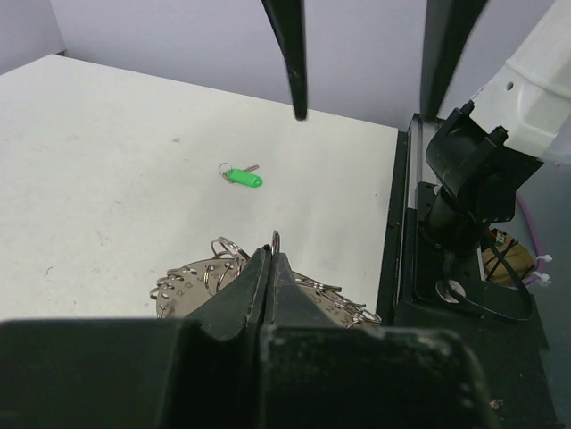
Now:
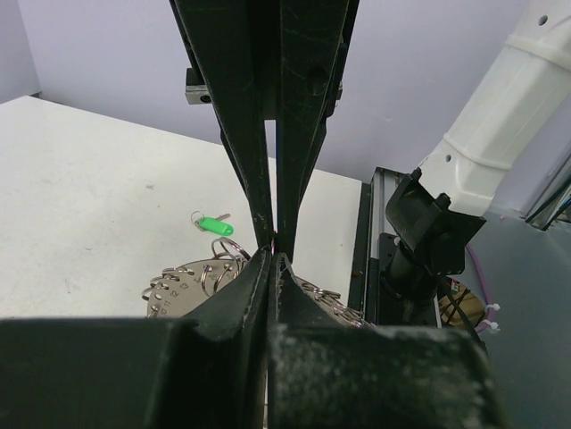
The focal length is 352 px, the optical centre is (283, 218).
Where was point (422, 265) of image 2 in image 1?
[466, 212]
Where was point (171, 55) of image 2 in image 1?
[192, 0]
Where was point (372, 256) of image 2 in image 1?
[409, 206]
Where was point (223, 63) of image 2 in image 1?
moved
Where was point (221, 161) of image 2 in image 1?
[249, 111]
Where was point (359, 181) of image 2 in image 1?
[395, 129]
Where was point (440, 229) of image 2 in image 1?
[489, 170]
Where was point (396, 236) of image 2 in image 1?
[436, 184]
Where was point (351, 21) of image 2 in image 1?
moved
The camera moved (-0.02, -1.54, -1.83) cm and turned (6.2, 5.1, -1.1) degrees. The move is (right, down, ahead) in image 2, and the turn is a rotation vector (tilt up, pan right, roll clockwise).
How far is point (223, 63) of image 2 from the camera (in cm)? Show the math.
Match in image 1: it moved, so can't triangulate
Depth ≈ 11.7 cm
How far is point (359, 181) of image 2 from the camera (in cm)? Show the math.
Match in image 1: (395, 129)
Lens distortion: small
With the camera's turn undone = (395, 129) rotated by (-6.2, -5.1, 1.1) degrees = (361, 172)
Shift in y = 172 - 181 = -9 px, too small to triangulate
Depth ≈ 64.7 cm
